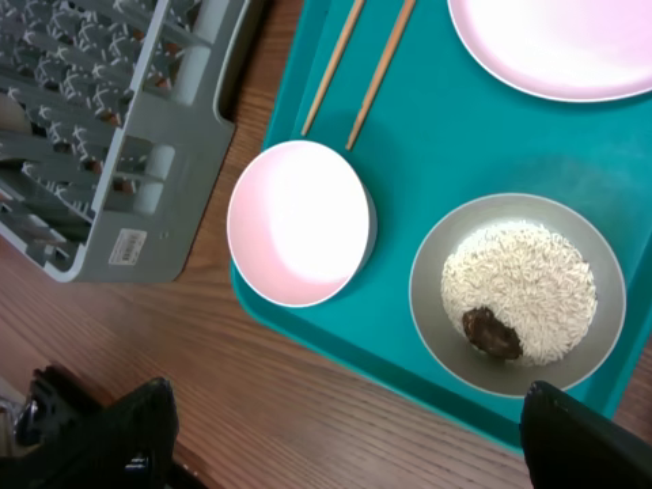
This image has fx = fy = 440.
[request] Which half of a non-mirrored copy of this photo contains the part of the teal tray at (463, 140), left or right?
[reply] Right
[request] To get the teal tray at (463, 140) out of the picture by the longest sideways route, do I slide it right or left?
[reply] Left
